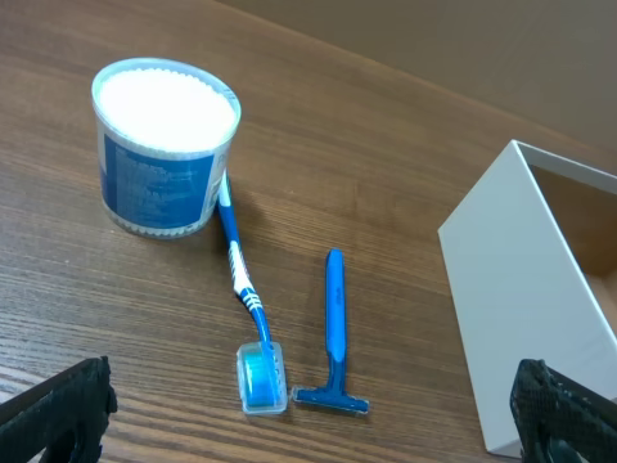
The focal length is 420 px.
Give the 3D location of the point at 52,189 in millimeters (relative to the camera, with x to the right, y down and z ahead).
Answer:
(-165, -27, 269)

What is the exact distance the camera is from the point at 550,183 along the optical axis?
0.32 meters

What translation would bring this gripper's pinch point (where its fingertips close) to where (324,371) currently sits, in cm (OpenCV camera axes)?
(0.9, 4.8, 15.1)

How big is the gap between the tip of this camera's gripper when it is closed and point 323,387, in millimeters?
149

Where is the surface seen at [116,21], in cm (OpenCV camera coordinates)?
(-19.8, -21.6, 42.9)

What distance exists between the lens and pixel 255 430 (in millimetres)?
212

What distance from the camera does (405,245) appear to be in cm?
34.2

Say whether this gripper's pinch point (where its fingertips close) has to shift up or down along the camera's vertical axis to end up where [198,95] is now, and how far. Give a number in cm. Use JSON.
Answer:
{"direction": "up", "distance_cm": 11.5}

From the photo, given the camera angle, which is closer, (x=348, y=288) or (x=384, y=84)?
(x=348, y=288)

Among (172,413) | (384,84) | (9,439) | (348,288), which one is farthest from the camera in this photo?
(384,84)

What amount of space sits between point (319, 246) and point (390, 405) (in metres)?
0.12

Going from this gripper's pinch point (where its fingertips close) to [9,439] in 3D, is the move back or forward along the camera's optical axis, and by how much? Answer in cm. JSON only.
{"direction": "back", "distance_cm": 3.0}

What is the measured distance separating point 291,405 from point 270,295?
0.231 feet

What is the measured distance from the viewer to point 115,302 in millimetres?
233

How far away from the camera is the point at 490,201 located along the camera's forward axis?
0.29m

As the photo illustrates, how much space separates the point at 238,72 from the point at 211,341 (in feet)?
1.00

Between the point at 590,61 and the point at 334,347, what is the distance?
563 mm

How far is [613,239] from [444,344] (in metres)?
0.20

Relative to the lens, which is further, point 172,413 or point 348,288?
point 348,288

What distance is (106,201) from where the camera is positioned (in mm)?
262

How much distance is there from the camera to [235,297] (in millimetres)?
260

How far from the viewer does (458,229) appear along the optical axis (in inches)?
13.06

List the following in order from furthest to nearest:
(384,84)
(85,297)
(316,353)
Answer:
(384,84) → (316,353) → (85,297)

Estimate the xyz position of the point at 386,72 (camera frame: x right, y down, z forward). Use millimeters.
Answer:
(105, -213, 559)

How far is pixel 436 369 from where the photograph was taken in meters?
0.27

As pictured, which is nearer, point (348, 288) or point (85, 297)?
point (85, 297)

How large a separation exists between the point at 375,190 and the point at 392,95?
0.20 meters
